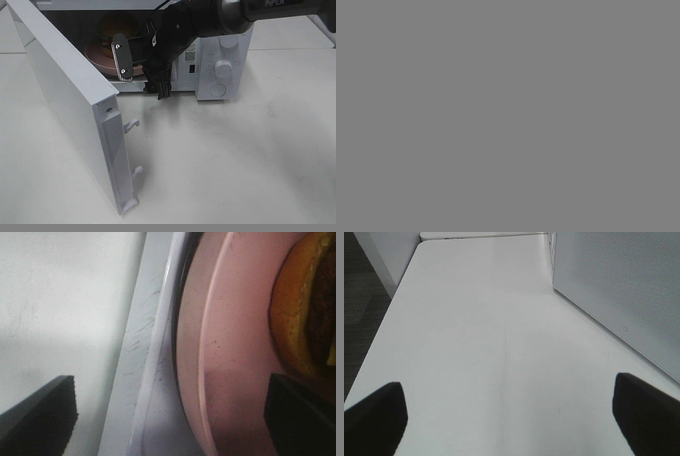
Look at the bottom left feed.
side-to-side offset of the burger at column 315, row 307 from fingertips My estimate is 8.9 centimeters right.
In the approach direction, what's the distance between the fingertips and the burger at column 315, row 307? 6.9 centimeters along the approach axis.
